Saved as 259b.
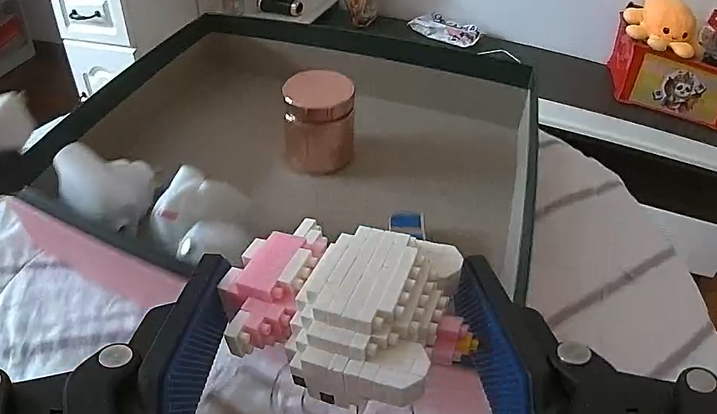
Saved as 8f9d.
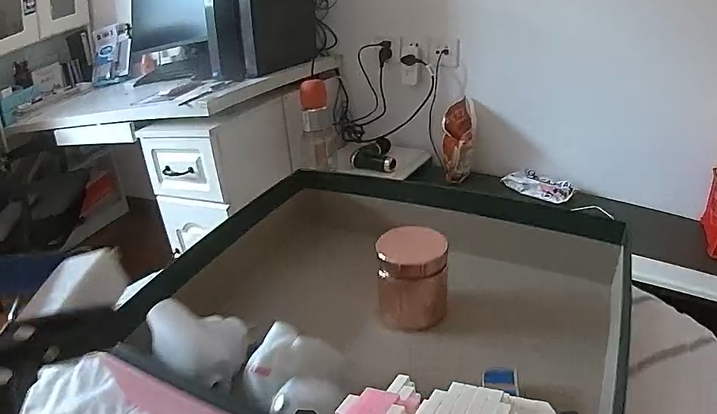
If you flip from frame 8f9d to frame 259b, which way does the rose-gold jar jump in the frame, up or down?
Up
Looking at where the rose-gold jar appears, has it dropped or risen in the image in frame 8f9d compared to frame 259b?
Dropped
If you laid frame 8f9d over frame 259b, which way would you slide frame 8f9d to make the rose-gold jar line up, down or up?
Up
